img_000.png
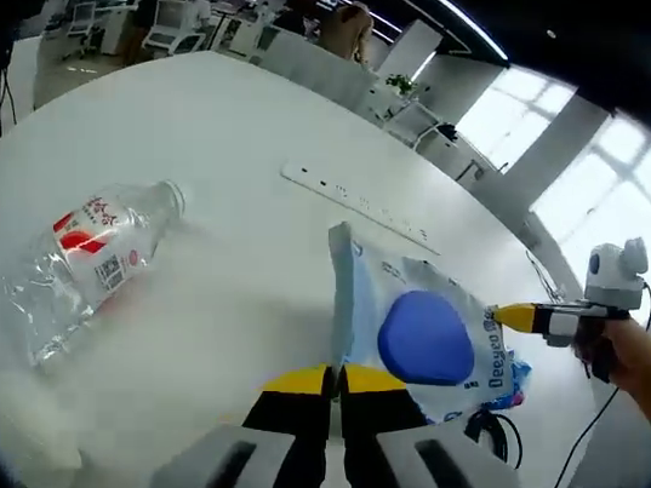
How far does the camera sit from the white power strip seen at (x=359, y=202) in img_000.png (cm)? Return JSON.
{"estimate_cm": 37.7}
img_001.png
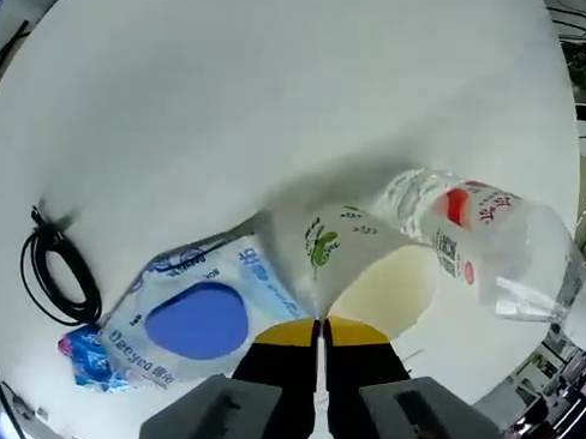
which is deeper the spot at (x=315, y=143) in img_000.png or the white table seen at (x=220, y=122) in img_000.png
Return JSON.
{"estimate": "spot at (x=315, y=143) in img_000.png"}
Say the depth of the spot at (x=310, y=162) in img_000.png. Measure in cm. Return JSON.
{"estimate_cm": 38.6}
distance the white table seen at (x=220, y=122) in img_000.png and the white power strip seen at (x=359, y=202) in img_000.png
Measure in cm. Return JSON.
{"estimate_cm": 25.3}
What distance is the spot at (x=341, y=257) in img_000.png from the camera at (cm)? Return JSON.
{"estimate_cm": 14.7}
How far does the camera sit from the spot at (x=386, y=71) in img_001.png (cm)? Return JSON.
{"estimate_cm": 15.7}
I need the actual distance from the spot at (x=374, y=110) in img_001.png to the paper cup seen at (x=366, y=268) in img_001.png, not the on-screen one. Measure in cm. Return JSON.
{"estimate_cm": 12.3}
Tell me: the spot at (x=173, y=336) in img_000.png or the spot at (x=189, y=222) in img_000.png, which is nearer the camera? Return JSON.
{"estimate": "spot at (x=173, y=336) in img_000.png"}
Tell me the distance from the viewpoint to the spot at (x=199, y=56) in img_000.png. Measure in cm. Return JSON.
{"estimate_cm": 56.2}
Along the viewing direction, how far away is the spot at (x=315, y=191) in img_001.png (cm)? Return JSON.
{"estimate_cm": 18.2}
